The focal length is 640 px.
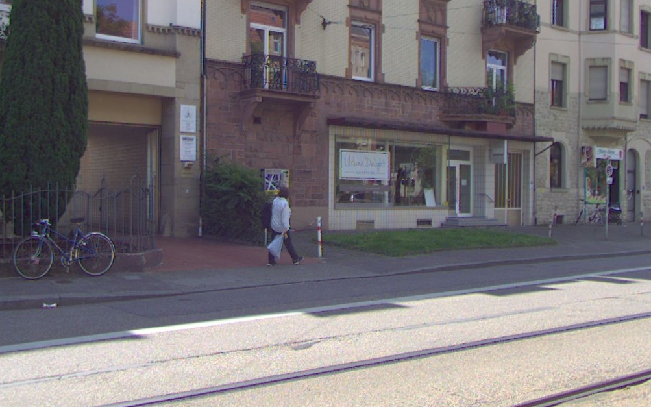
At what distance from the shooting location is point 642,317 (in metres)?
8.26

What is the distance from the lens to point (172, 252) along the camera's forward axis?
13.2 meters

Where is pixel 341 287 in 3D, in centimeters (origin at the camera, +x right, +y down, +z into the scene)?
(23, 126, 1010)

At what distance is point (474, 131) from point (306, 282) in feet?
56.8

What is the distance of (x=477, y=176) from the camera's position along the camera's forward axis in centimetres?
2716

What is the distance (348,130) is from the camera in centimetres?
2240

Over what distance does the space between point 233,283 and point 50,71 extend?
4744 mm

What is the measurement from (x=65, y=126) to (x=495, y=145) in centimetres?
1964

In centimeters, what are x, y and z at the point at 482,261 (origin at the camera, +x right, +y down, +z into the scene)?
(356, 127, 1537)

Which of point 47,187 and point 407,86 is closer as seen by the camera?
point 47,187

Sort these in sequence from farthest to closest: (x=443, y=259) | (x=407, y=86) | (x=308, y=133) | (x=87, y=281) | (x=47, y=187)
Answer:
(x=407, y=86), (x=308, y=133), (x=443, y=259), (x=47, y=187), (x=87, y=281)

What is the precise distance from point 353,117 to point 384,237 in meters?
5.73

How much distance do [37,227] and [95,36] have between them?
8248 mm

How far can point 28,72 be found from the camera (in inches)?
405

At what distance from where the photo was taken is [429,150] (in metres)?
29.3

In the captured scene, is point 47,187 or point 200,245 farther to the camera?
point 200,245

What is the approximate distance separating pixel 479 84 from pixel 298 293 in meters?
18.0

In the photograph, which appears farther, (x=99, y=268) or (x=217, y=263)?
(x=217, y=263)

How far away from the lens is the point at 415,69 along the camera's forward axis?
24.5 meters

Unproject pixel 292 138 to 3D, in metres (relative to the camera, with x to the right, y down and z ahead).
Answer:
(-1.12, -2.03, 20.90)

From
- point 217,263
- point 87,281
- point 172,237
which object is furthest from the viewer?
point 172,237

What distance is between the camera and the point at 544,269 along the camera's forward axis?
13567mm

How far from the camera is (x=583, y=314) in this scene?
843 cm
